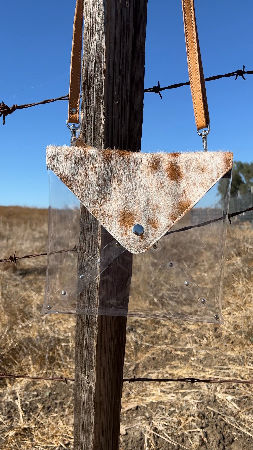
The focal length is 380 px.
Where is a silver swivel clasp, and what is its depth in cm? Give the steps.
Position in the image: (204, 137)
Edges: (205, 151), (207, 125)
Apparent size = √((207 - 205)² + (151 - 125)²) = 26 px
True size ≈ 3.5 cm
Depth = focal length · true size / apparent size = 380 · 3.5 / 26 = 51.2 cm
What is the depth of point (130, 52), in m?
0.541
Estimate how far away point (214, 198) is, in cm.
51.0
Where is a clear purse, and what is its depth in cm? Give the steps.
Position in the image: (153, 268)
Edges: (48, 263), (223, 262)
Apparent size = √((223 - 48)² + (263 - 262)²) = 175 px
True size ≈ 24.4 cm
Depth = focal length · true size / apparent size = 380 · 24.4 / 175 = 53.0 cm
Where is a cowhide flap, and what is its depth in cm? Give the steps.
Position in the image: (137, 186)
Edges: (47, 166), (208, 189)
Apparent size = √((208 - 47)² + (189 - 166)²) = 163 px
True size ≈ 21.7 cm
Depth = focal length · true size / apparent size = 380 · 21.7 / 163 = 50.6 cm
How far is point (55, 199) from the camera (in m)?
0.518
